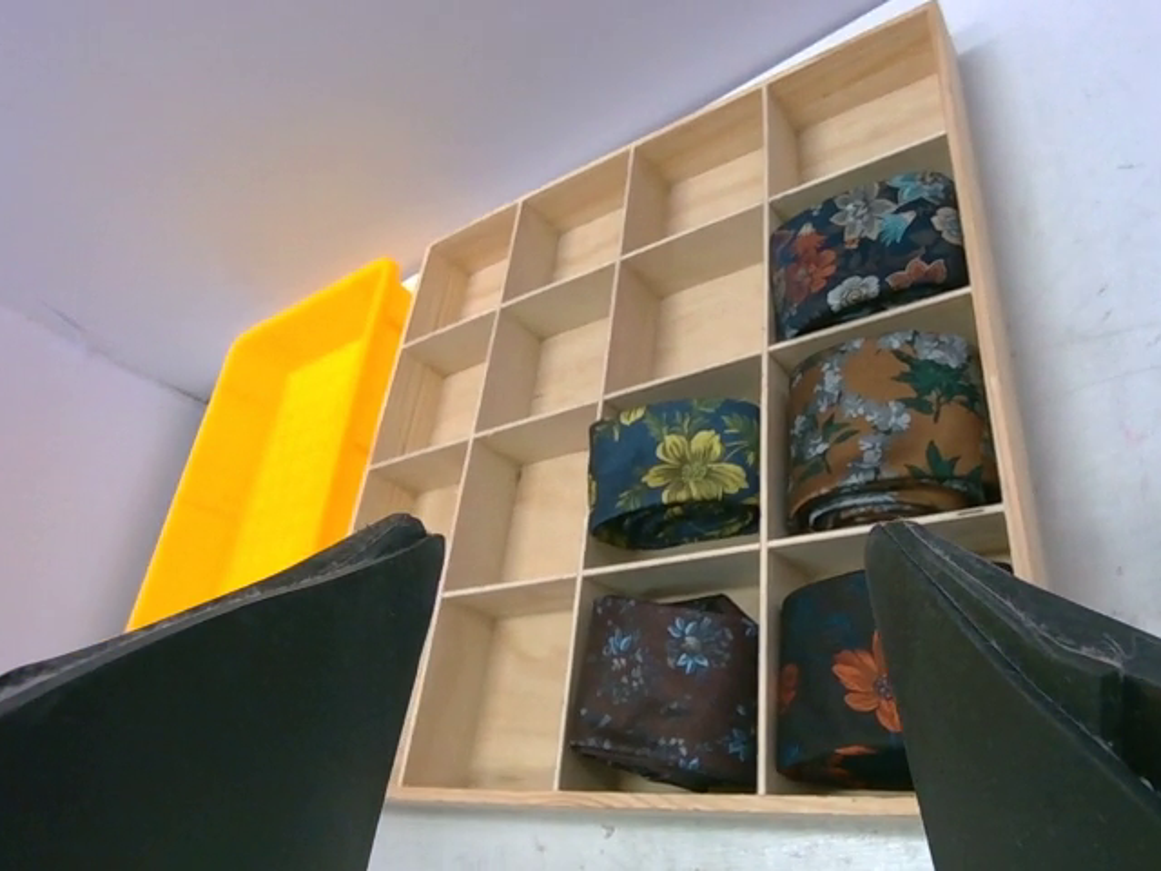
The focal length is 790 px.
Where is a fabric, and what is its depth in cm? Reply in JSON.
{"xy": [866, 249], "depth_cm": 39.8}
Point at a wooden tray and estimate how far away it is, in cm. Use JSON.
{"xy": [588, 316], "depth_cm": 58.2}
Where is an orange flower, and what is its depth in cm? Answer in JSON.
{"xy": [860, 672], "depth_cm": 30.0}
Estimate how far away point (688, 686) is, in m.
0.34
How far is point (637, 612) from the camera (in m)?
0.36
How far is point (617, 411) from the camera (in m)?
0.48
